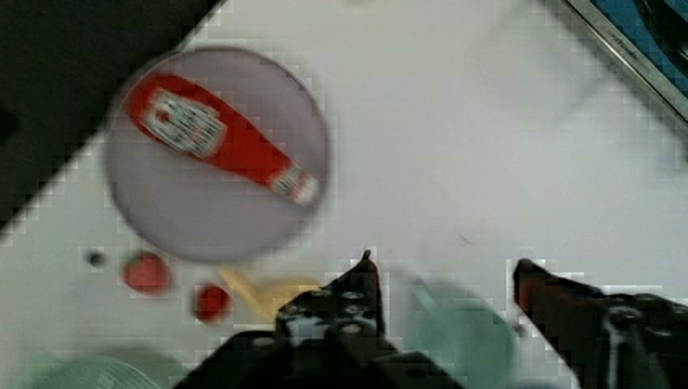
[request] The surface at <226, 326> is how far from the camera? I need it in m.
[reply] 0.526 m
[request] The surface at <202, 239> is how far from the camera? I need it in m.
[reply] 0.521 m
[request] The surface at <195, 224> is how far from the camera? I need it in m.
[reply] 0.520 m
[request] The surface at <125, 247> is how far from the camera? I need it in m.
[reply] 0.527 m
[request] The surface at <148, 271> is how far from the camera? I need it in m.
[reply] 0.520 m
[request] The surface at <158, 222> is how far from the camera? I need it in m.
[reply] 0.518 m
